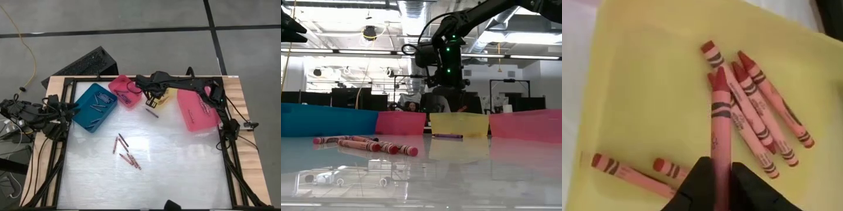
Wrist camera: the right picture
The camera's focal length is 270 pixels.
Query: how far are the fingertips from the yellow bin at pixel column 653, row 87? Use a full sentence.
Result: The Euclidean distance from the gripper fingertips to the yellow bin at pixel column 653, row 87 is 0.071 metres.
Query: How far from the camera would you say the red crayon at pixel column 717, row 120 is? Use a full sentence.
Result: The distance from the camera to the red crayon at pixel column 717, row 120 is 0.105 metres.
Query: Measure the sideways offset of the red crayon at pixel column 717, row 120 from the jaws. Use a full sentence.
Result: Taken left-right from the claw, the red crayon at pixel column 717, row 120 is located 0.002 metres to the left.
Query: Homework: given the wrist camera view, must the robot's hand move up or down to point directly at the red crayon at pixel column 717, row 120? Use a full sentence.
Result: To aim directly at the red crayon at pixel column 717, row 120, the end effector must shift, in its own camera frame, up.
